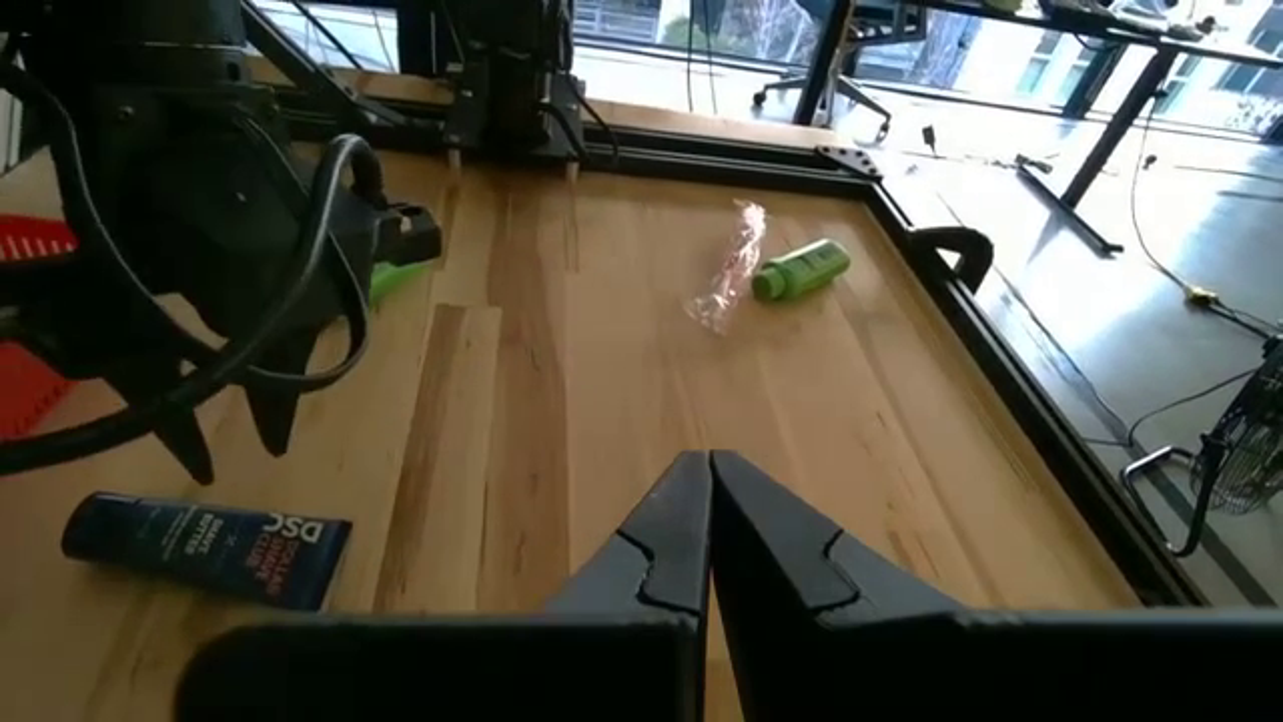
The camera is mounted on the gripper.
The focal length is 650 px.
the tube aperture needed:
3.4 cm
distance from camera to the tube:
27.3 cm
